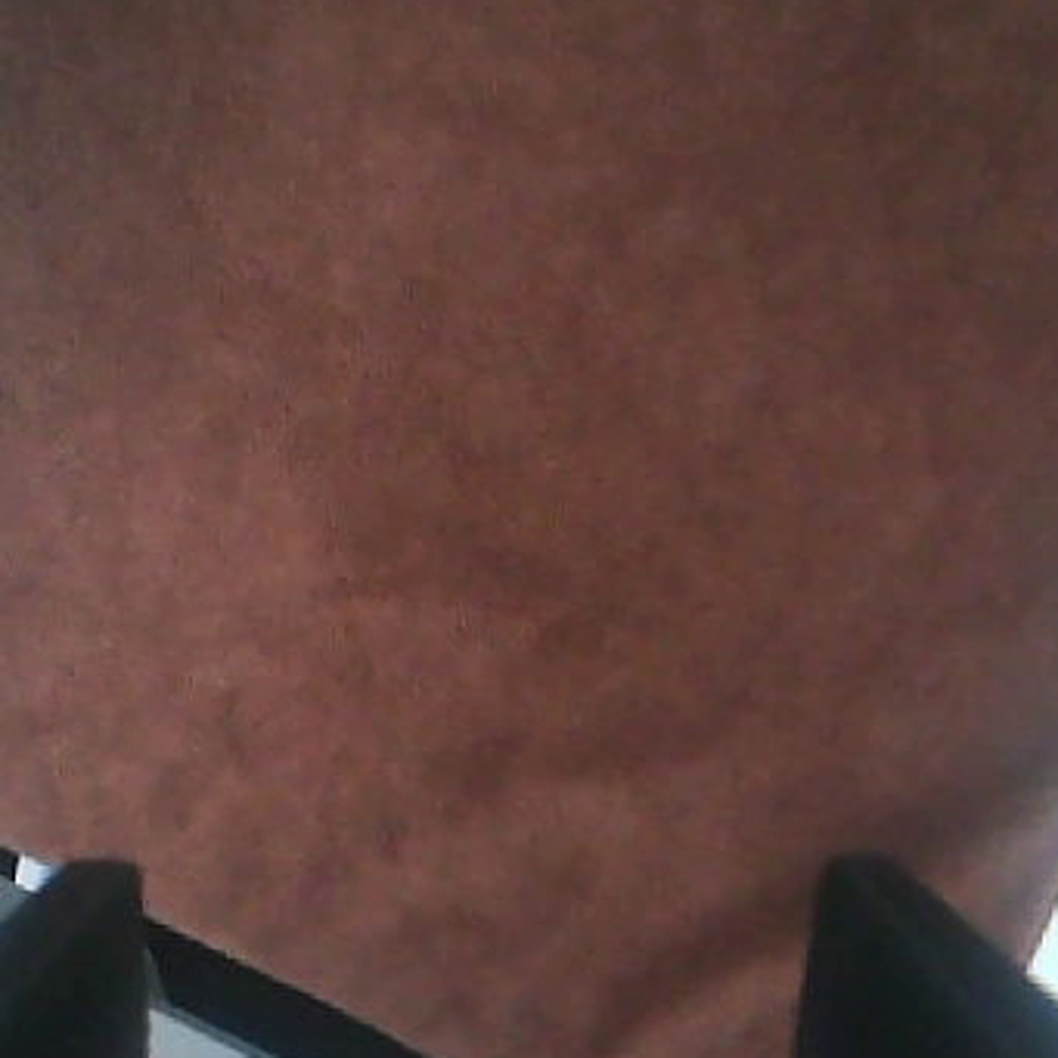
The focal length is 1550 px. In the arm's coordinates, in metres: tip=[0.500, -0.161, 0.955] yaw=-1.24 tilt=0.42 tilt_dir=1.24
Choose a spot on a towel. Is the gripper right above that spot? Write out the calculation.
Towel: pixel (535, 411)
Spot straight below the gripper: (763, 648)
Error right in the image ≈ -0.043 m
Error up in the image ≈ 0.043 m
Image right, in the arm's axes = (cos(yaw), sin(yaw)) = (cos(-1.24), sin(-1.24)) = (0.325, -0.946)
Image up, in the arm's axes = (-sin(yaw), cos(yaw)) = (0.946, 0.325)
Move = error right × image right + error up × image up = -0.043 × (0.325, -0.946) + 0.043 × (0.946, 0.325) = (0.027, 0.055) m
Goal = tip + move = (0.500, -0.161) + (0.027, 0.055) = (0.527, -0.106) m
Length of the move = √(0.027² + 0.055²) = 0.061 m
Lined up (within 0.02 m)? 0.061 ≥ 0.02, so no
